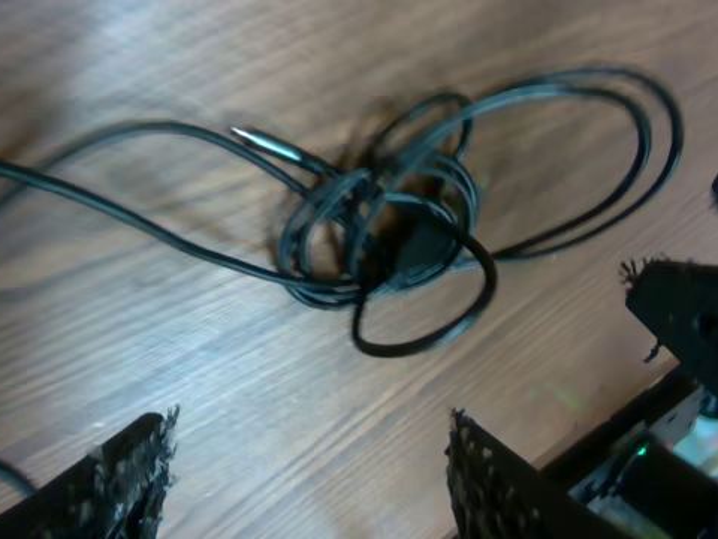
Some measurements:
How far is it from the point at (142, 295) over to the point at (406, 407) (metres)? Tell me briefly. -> The point at (142, 295) and the point at (406, 407) sit about 0.19 m from each other.
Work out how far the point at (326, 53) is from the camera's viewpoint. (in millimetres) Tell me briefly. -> The distance from the camera to the point at (326, 53) is 198 mm.
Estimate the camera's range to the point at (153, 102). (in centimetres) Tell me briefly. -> Looking through the camera, the point at (153, 102) is about 17 cm away.
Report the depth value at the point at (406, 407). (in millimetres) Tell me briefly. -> The estimated depth of the point at (406, 407) from the camera is 316 mm.
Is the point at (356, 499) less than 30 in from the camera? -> Yes.
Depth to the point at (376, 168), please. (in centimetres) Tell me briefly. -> The z-distance from the camera to the point at (376, 168) is 21 cm.
